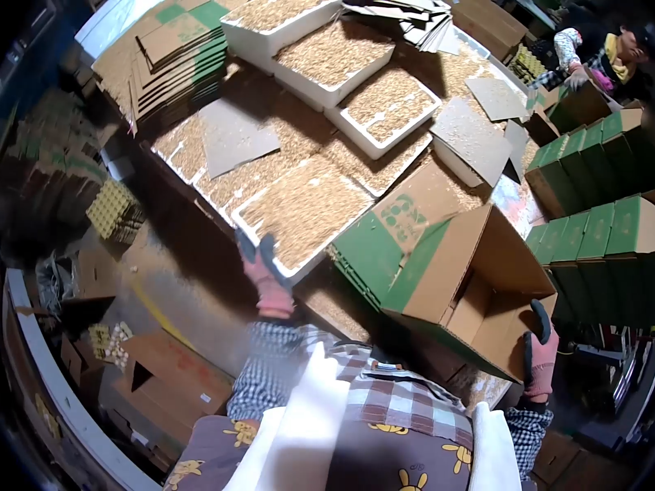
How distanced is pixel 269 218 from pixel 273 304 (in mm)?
163

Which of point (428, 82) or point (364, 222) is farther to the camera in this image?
point (428, 82)

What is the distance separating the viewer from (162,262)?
49.52 inches

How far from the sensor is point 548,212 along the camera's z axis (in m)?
0.608

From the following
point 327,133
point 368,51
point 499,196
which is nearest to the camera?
point 368,51

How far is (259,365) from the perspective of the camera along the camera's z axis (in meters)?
0.360

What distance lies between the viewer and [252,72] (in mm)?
574

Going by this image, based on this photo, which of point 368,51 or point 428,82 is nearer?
point 368,51

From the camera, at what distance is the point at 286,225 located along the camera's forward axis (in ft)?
1.501

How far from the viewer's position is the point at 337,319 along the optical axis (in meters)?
0.569

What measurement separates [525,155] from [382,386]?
861mm

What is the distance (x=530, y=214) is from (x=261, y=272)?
82.6 centimetres

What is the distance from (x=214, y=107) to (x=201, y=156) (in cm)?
15.1

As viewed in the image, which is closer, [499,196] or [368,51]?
[368,51]

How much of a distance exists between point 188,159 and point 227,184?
0.144m

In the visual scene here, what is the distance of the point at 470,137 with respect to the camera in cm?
54.7

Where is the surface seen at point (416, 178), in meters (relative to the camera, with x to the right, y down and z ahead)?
(0.177, -0.135, 0.468)

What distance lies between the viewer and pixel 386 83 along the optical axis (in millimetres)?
493

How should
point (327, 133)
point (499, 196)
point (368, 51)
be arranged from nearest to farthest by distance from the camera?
point (368, 51) < point (327, 133) < point (499, 196)

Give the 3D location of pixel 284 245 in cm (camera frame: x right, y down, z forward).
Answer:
(-7.6, 0.1, 44.2)

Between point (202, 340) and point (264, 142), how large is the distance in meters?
1.124

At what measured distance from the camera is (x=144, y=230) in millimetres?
1282

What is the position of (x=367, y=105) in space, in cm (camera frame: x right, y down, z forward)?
(8.5, -30.9, 48.7)
